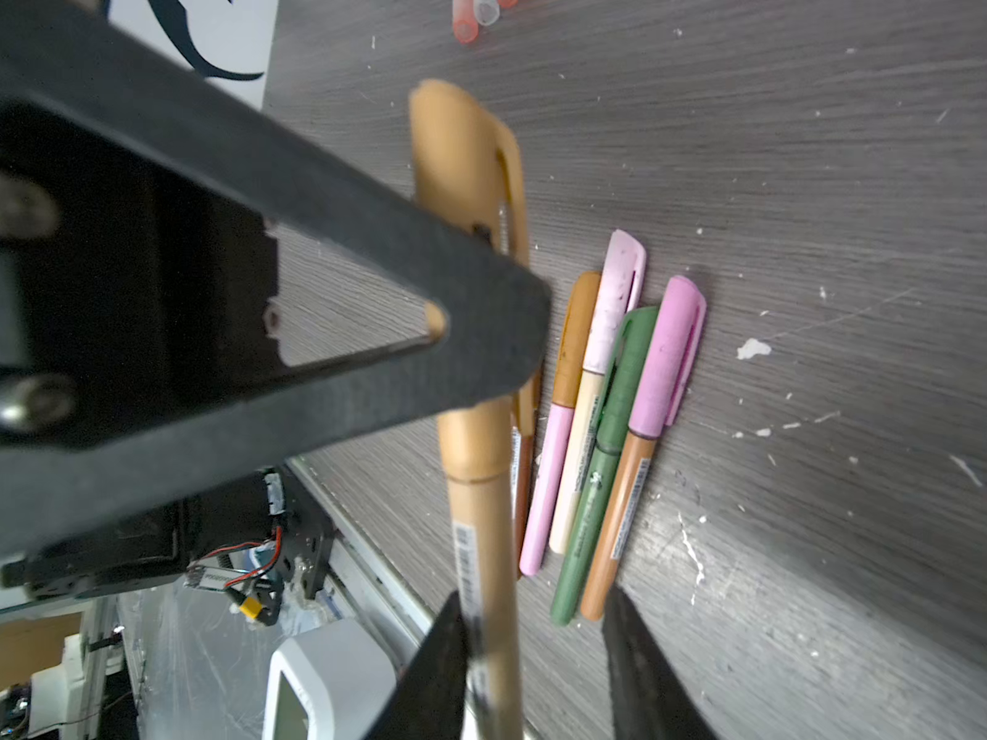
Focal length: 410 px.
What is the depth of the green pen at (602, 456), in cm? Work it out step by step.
Real size ~ 13.5 cm
Opposite edges: (560, 624), (641, 308)
Apparent size = sqrt((641 - 560)**2 + (624 - 308)**2) = 326 px
Depth = focal length * real size / apparent size = 410 * 13.5 / 326 = 17.0 cm
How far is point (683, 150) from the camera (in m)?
0.172
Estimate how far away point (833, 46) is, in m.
0.142
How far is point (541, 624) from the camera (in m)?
0.202
